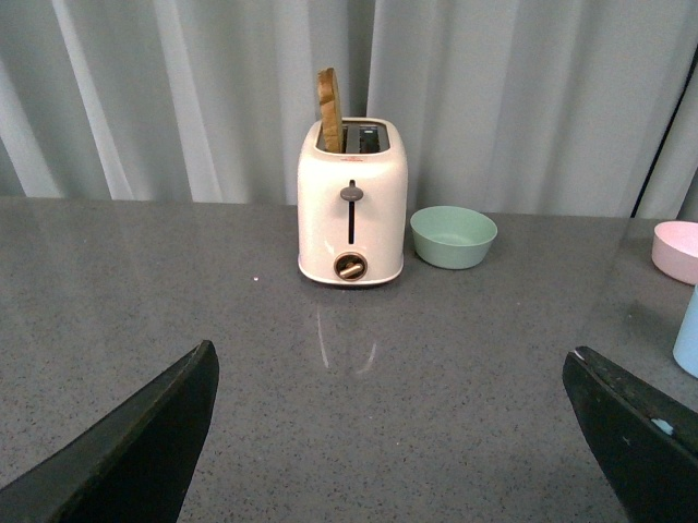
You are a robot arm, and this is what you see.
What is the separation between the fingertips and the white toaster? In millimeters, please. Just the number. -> 361
